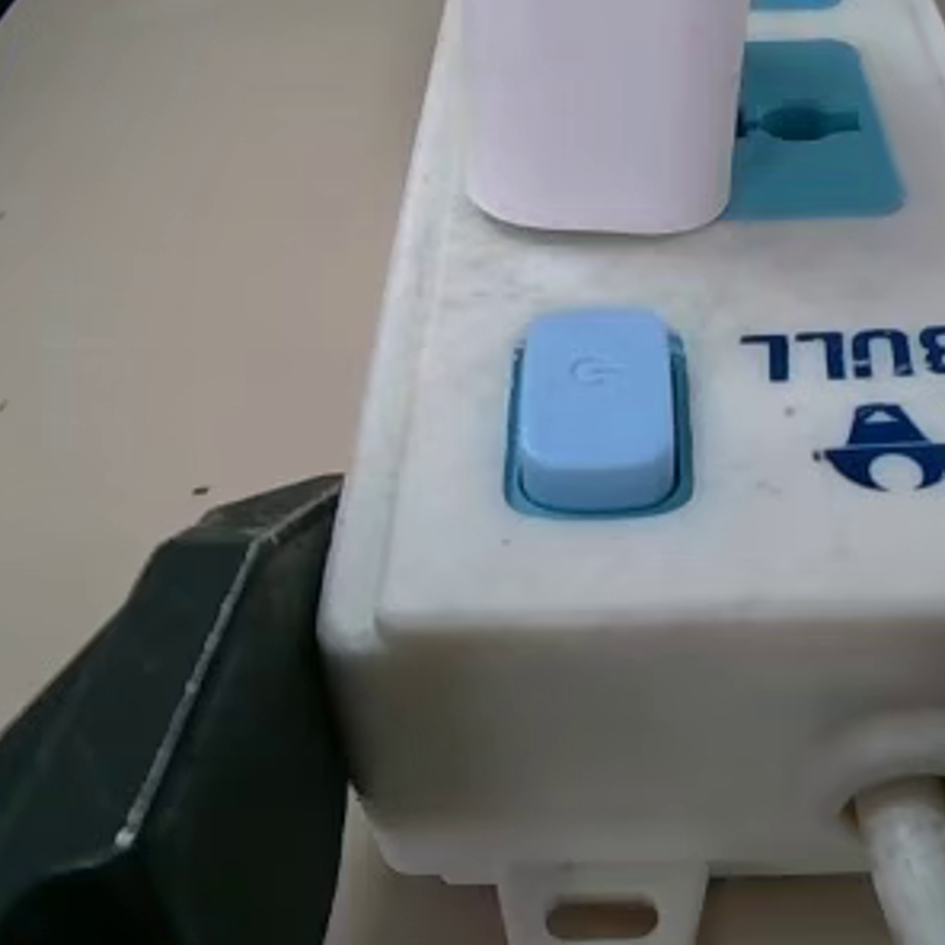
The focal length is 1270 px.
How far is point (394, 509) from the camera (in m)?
0.083
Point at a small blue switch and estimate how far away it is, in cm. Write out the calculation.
Location: (595, 413)
Endpoints: (515, 411), (675, 411)
Size in the image = 675 - 515 = 160 px
Actual size ≈ 1.1 cm
Depth = focal length × actual size / size in the image = 1270 × 1.1 / 160 = 8.7 cm
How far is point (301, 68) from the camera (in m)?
0.204
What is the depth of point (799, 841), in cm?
8.8
